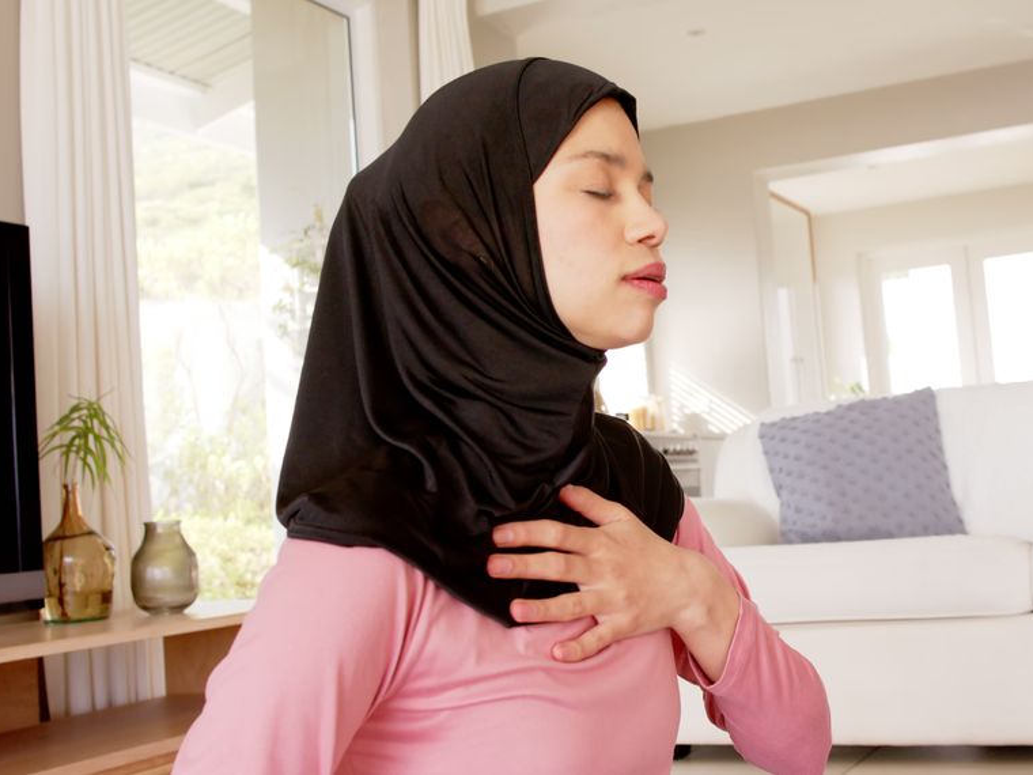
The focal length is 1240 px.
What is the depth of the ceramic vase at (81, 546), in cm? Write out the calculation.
Opposite edges: (74, 483), (69, 622)
Actual size: about 29.2 cm
Size in the image = sqrt((74 - 69)^2 + (622 - 483)^2) = 139 px
Depth = focal length * actual size / size in the image = 1240 * 29.2 / 139 = 260.5 cm
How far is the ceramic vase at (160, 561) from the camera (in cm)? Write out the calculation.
Opposite edges: (164, 520), (164, 613)
Actual size: about 20.2 cm
Size in the image = 613 - 520 = 93 px
Depth = focal length * actual size / size in the image = 1240 * 20.2 / 93 = 269.3 cm
